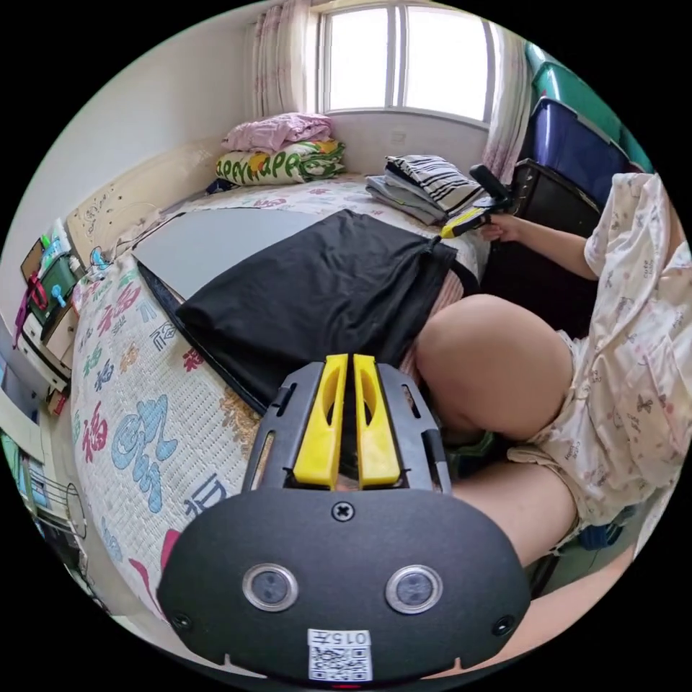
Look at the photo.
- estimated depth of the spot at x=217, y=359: 29.5 centimetres
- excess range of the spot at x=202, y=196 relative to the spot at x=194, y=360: 105.0 centimetres
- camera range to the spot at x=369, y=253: 45.2 centimetres
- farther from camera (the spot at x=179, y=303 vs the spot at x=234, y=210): the spot at x=234, y=210
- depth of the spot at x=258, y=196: 98.5 centimetres
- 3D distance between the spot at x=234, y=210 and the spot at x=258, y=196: 35.0 centimetres
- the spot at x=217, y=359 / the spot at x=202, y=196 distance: 231.0 centimetres
